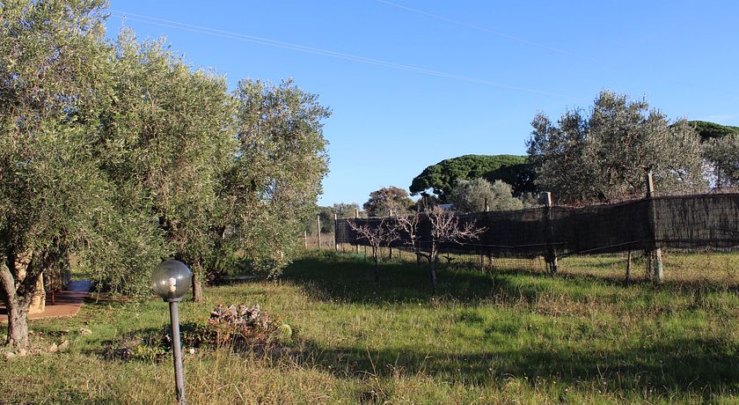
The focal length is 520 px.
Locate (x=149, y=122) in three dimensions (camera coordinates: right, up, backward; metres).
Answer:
(-3.69, 1.33, -8.73)

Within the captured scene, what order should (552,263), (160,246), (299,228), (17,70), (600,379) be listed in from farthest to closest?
1. (299,228)
2. (552,263)
3. (160,246)
4. (17,70)
5. (600,379)

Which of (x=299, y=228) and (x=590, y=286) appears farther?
(x=299, y=228)

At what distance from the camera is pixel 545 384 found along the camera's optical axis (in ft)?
18.8

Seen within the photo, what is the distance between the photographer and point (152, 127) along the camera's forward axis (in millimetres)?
8797

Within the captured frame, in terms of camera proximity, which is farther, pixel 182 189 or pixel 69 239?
pixel 182 189

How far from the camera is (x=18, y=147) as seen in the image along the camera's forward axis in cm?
670

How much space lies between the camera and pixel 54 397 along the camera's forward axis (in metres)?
5.45

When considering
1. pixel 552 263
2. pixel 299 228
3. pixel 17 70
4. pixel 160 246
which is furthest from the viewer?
pixel 299 228

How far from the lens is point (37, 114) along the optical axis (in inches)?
287

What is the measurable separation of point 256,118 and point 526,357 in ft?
31.4

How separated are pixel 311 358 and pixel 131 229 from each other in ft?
11.1

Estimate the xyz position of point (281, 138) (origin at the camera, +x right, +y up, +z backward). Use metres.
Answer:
(-2.39, 1.74, -14.23)

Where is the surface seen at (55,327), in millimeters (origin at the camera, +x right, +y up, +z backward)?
(-6317, -2507, -10492)

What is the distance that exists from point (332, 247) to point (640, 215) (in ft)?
60.5

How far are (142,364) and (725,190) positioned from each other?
406 inches

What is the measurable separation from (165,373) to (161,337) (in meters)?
2.61

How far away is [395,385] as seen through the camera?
18.0 ft

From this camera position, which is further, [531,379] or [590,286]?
[590,286]

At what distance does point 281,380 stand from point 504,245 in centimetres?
935

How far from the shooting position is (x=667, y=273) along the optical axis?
10.5 meters

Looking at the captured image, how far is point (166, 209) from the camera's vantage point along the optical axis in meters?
9.55

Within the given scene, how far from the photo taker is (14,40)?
23.2 ft
